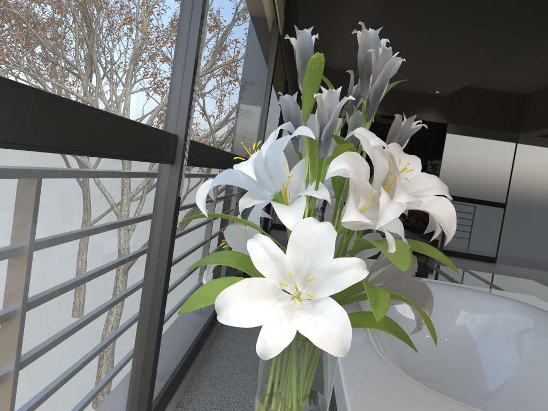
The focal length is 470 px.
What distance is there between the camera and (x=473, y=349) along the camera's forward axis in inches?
103

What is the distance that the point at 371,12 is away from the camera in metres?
4.02

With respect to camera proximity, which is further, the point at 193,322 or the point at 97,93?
the point at 97,93

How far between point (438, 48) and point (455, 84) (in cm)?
33

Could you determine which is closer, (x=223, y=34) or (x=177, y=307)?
(x=177, y=307)

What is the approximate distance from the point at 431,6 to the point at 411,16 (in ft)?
0.60

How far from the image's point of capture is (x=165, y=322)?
9.27ft

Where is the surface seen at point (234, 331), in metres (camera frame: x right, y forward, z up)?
(-0.25, 2.95, -0.81)

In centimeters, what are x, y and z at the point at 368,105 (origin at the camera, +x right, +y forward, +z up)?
(15, 77, 16)

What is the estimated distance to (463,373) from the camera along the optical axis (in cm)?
256

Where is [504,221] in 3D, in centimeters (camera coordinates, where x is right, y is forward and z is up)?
(197, 404, -18)

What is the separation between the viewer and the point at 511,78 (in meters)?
3.98

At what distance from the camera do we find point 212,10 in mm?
11108

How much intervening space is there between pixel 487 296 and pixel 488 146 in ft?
5.69

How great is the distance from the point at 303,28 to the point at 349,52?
445mm

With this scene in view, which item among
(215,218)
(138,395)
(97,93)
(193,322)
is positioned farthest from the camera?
(97,93)

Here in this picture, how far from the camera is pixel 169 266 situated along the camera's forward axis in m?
1.55

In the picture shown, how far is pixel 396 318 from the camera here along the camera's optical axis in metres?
2.71

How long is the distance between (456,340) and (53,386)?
2364mm

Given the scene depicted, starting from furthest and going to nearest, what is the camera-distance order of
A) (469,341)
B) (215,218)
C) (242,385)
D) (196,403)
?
1. (215,218)
2. (469,341)
3. (242,385)
4. (196,403)

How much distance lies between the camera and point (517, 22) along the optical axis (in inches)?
156

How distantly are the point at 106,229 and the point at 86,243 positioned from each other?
1137 cm

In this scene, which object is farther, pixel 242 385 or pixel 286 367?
pixel 242 385
